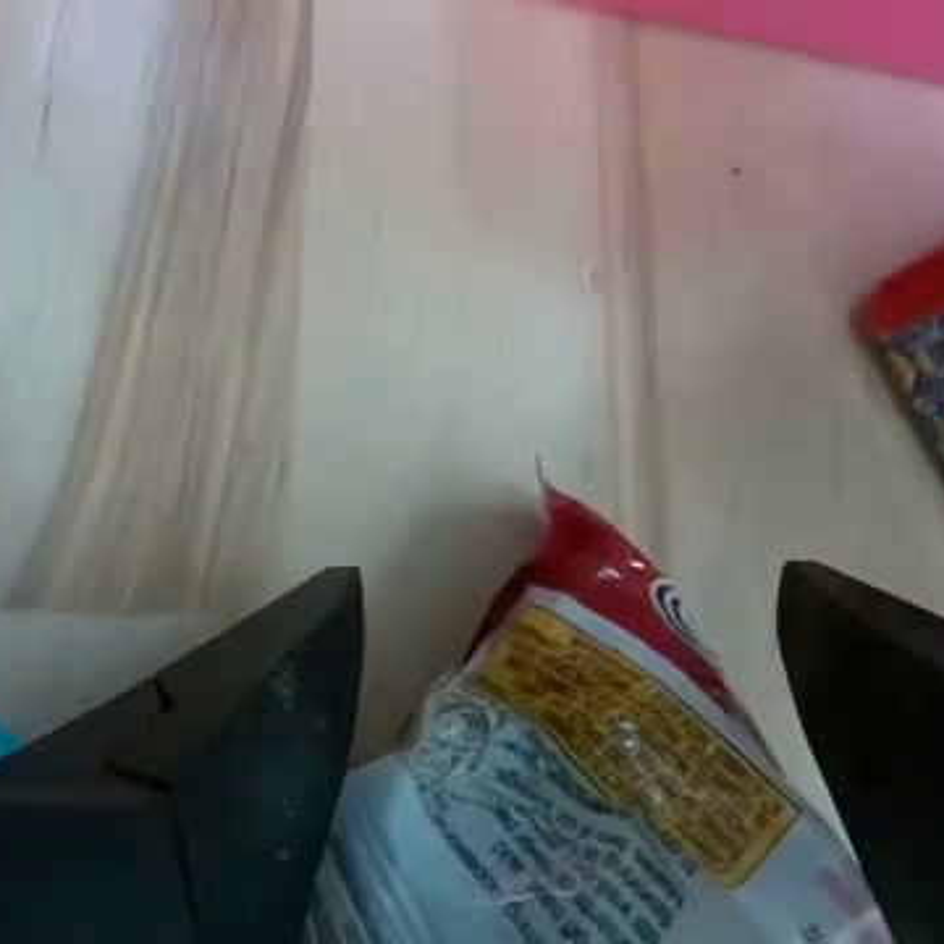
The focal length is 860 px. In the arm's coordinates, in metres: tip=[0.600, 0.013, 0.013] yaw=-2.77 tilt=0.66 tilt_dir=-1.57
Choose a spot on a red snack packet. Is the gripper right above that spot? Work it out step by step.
Red snack packet: at (578, 748)
Where the gripper would land: (593, 612)
Offset right in the image ~ -0.010 m
Offset up in the image ~ -0.014 m
Image right, in the arm's axes = (cos(yaw), sin(yaw)) = (cos(-2.77), sin(-2.77)) = (-0.932, -0.363)
Image up, in the arm's axes = (-sin(yaw), cos(yaw)) = (0.363, -0.932)
Move = offset right * image right + offset up * image up = -0.010 * (-0.932, -0.363) + (-0.014) * (0.363, -0.932) = (0.004, 0.017) m
New position = tip + move = (0.600, 0.013) + (0.004, 0.017) = (0.604, 0.030) m
Distance to move = sqrt(0.004**2 + 0.017**2) = 0.017 m
Lined up (within 0.02 m)? 0.017 < 0.02, so yes
